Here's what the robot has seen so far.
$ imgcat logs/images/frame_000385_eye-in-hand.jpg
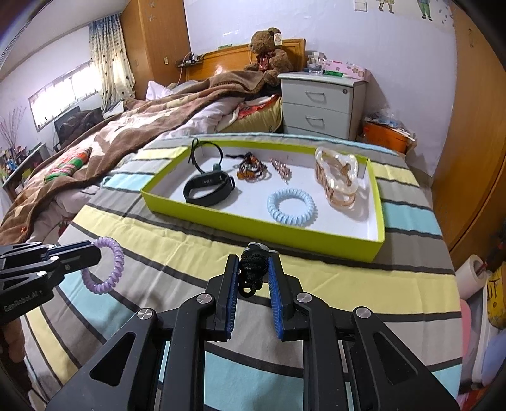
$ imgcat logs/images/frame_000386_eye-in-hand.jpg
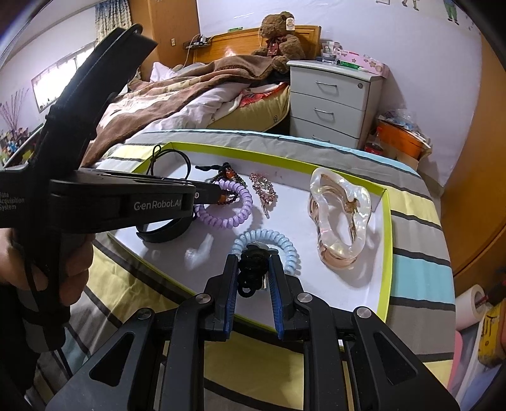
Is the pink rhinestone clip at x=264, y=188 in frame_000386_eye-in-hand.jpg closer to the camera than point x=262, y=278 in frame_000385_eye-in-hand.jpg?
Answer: No.
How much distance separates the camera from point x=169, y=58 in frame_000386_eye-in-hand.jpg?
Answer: 143.0 cm.
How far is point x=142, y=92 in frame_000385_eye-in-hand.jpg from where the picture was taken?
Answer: 183.9 cm.
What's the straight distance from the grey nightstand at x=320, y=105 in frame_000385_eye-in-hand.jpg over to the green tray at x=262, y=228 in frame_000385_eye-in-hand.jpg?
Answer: 90.9 cm.
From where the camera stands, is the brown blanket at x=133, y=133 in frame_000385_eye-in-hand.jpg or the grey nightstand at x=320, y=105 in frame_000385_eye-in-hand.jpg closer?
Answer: The brown blanket.
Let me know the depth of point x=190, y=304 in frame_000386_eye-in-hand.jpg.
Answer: 7.3 cm.
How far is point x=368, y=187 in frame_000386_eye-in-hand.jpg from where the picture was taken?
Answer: 16.9 cm.
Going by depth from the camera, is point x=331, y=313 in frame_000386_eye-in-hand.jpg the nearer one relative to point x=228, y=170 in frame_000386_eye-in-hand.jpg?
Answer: Yes.
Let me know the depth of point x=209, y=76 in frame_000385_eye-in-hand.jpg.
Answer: 162.1 cm.
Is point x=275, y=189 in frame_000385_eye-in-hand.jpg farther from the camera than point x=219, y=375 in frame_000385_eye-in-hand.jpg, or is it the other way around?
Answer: Point x=275, y=189 in frame_000385_eye-in-hand.jpg.
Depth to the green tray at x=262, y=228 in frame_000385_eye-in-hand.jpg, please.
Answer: 17.4 cm.
